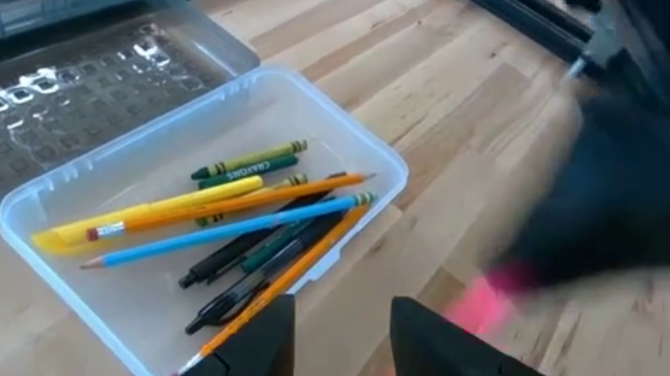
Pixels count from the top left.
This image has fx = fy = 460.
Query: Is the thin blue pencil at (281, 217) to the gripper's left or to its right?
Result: Left, that's it.
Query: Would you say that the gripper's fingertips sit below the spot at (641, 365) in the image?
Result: No.
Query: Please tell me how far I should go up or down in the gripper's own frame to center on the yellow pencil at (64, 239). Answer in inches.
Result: Shift 1.2in down.
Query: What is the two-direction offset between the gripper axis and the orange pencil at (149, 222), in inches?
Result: The gripper should go 4.1in left and 1.1in down.
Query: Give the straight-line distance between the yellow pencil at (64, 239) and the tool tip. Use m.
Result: roughly 0.205m
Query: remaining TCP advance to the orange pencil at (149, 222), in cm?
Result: That'd be 16.3cm.
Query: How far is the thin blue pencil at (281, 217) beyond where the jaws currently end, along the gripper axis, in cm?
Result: Estimated 18.7cm.
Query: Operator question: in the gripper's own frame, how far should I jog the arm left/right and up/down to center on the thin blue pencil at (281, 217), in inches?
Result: The gripper should go 1.1in left and 1.2in down.
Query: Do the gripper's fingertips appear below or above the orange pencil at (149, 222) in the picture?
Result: In the picture, the gripper's fingertips are below the orange pencil at (149, 222).
